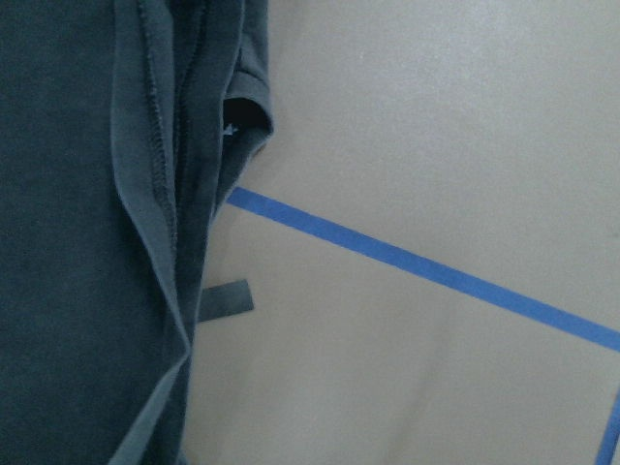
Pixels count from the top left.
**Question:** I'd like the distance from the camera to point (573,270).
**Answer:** 234 millimeters

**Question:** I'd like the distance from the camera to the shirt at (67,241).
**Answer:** 205 millimeters

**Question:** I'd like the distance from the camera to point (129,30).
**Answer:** 209 millimeters

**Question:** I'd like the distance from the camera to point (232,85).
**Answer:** 206 millimeters

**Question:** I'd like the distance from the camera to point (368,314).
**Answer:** 223 millimeters

